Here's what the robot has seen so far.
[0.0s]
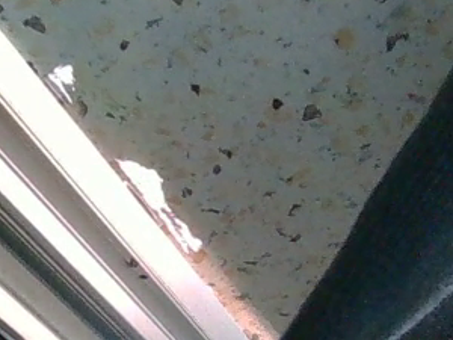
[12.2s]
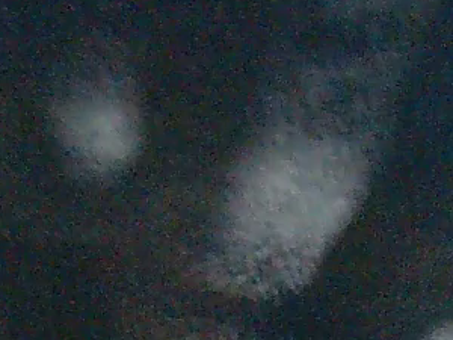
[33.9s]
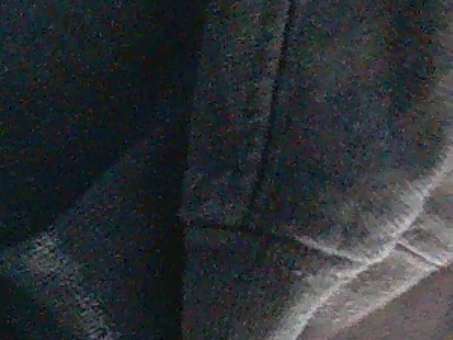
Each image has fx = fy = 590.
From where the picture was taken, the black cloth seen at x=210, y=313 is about 0.102 m away.
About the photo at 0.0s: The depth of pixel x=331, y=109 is 0.107 m.
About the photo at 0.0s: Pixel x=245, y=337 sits 0.141 m from the camera.
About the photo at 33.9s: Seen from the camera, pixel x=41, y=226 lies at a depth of 0.102 m.
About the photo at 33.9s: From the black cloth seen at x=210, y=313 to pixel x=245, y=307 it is 0.006 m.
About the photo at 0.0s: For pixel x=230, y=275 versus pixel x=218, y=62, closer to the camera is pixel x=218, y=62.
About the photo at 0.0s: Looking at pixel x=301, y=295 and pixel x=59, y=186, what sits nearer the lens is pixel x=59, y=186.
